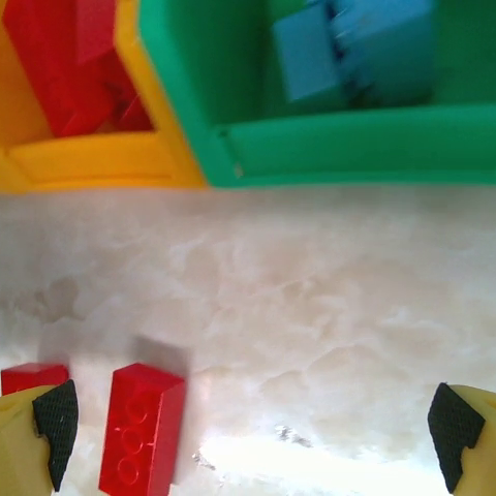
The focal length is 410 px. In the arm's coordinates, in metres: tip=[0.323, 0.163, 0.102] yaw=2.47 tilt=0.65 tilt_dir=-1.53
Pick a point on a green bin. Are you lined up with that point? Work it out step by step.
Green bin: pixel (373, 145)
Going straight down, the gripper lands at: (344, 338)
Error right in the picture: about 0.020 m
Error up in the picture: about 0.072 m
Picture right, in the arm's axes = (cos(yaw), sin(yaw)) = (cos(2.47), sin(2.47)) = (-0.783, 0.622)
Picture up, in the arm's axes = (-sin(yaw), cos(yaw)) = (-0.622, -0.783)
Move = error right * picture right + error up * picture up = 0.020 * (-0.783, 0.622) + 0.072 * (-0.622, -0.783) = (-0.060, -0.044) m
New position = tip + move = (0.323, 0.163) + (-0.060, -0.044) = (0.263, 0.119) m
Length of the move = sqrt((-0.060)^2 + (-0.044)^2) = 0.074 m
Lined up (within 0.02 m)? 0.074 >= 0.02, so no
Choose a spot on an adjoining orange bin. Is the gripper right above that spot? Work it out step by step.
Adjoining orange bin: pixel (84, 160)
Going straight down, the gripper lands at: (344, 338)
Error right in the picture: about -0.110 m
Error up in the picture: about 0.081 m
Picture right, in the arm's axes = (cos(yaw), sin(yaw)) = (cos(2.47), sin(2.47)) = (-0.783, 0.622)
Picture up, in the arm's axes = (-sin(yaw), cos(yaw)) = (-0.622, -0.783)
Move = error right * picture right + error up * picture up = -0.110 * (-0.783, 0.622) + 0.081 * (-0.622, -0.783) = (0.036, -0.132) m
New position = tip + move = (0.323, 0.163) + (0.036, -0.132) = (0.359, 0.031) m
Length of the move = sqrt(0.036^2 + (-0.132)^2) = 0.137 m
Lined up (within 0.02 m)? 0.137 >= 0.02, so no
